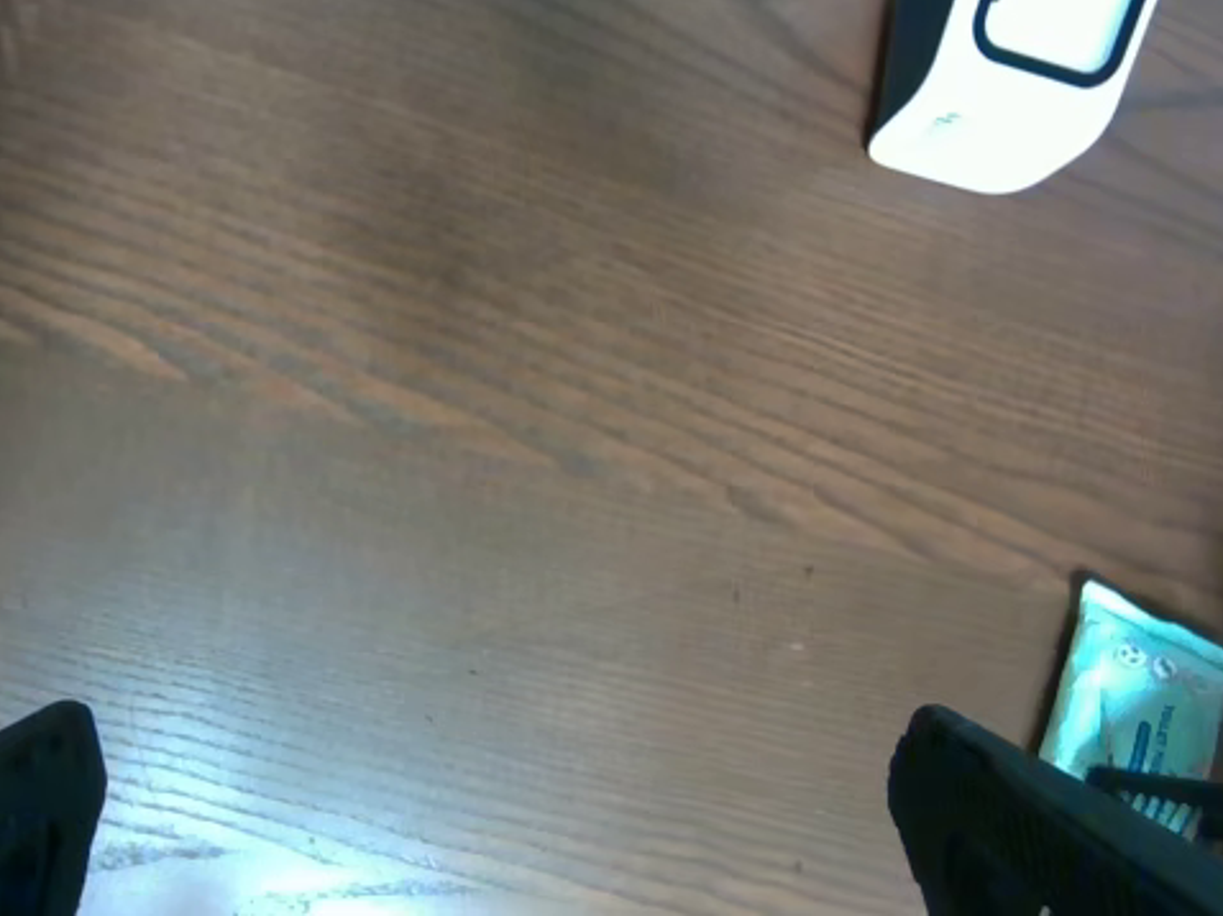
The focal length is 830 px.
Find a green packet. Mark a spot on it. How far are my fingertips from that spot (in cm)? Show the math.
Where the fingertips would meet: at (482, 751), depth: about 9.5 cm
Green packet: at (1147, 676), depth: about 41.0 cm
Forward = object depth - fingertip depth = 41.0 - 9.5 = 31.5 cm
Right of the fingertips: about 32.9 cm
Down from the fingertips: about 7.6 cm
Distance = sqrt(forward^2 + right^2 + down^2) = sqrt(31.5^2 + 32.9^2 + 7.6^2) = 46.2 cm
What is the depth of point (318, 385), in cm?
35.4
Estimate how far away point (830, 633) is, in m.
0.388
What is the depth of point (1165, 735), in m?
0.410
